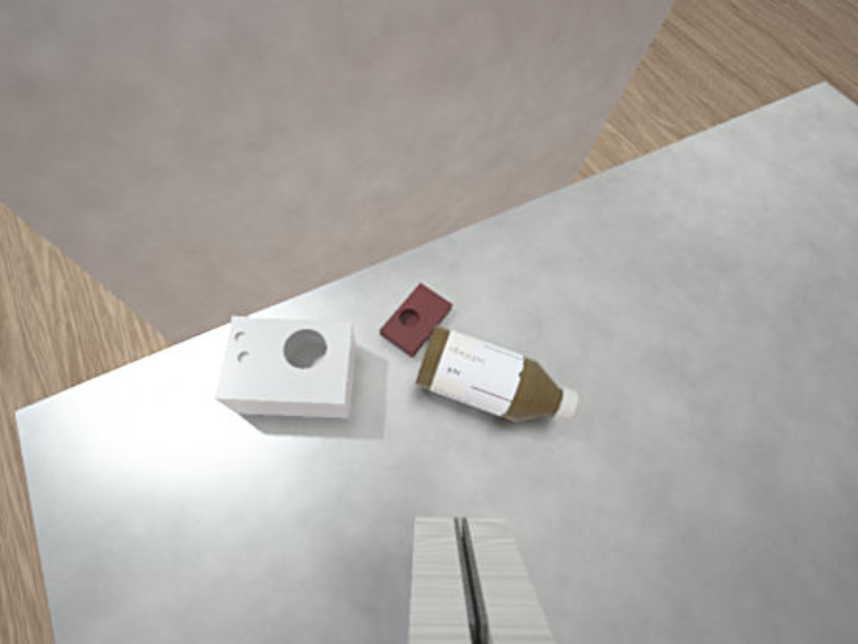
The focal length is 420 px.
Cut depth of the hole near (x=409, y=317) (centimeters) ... 1
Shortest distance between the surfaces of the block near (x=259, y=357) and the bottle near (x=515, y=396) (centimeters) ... 6
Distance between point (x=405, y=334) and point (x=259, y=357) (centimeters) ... 14
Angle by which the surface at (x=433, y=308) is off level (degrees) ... 0
